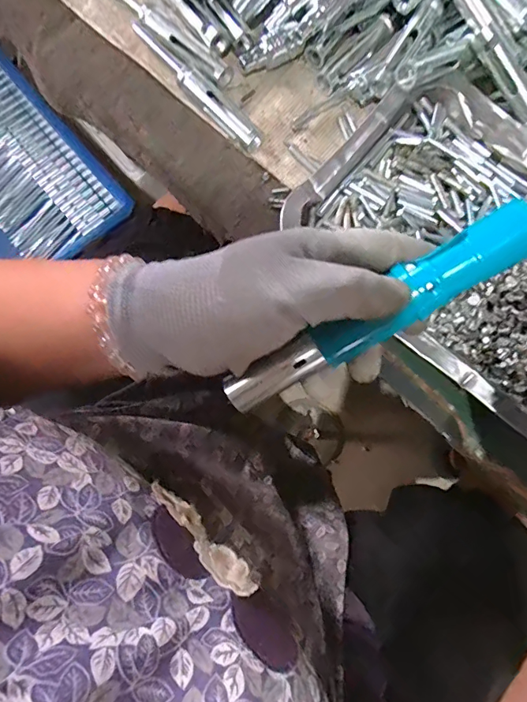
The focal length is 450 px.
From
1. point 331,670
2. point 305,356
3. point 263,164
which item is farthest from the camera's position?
point 331,670

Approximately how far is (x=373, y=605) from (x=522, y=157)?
374 millimetres

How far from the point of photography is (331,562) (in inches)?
16.84

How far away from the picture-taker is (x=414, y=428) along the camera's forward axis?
865 mm

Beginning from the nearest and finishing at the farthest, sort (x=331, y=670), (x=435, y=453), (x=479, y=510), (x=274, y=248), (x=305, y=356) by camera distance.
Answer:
1. (x=274, y=248)
2. (x=305, y=356)
3. (x=331, y=670)
4. (x=479, y=510)
5. (x=435, y=453)

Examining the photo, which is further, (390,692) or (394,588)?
(394,588)

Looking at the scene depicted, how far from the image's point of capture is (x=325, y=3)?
0.328m

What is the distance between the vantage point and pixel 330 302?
0.649ft

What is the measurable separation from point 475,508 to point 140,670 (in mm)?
344

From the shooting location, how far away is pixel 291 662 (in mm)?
214

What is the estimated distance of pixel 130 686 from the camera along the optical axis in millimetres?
165

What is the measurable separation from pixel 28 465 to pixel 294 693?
0.159m

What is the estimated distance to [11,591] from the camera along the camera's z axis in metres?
0.166

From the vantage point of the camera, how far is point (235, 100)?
13.53 inches

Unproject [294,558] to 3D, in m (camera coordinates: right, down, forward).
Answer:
(0.026, 0.172, 0.373)

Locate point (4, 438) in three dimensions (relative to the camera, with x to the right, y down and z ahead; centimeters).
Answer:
(-12.1, 4.1, 21.0)

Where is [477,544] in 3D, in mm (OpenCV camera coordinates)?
(190, 172, 399)

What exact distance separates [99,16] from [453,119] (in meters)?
0.283

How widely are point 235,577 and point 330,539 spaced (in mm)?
243

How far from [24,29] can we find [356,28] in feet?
0.848

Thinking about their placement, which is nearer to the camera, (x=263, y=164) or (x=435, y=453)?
(x=263, y=164)

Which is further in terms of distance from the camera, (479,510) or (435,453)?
(435,453)

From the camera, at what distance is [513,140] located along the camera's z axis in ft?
1.061
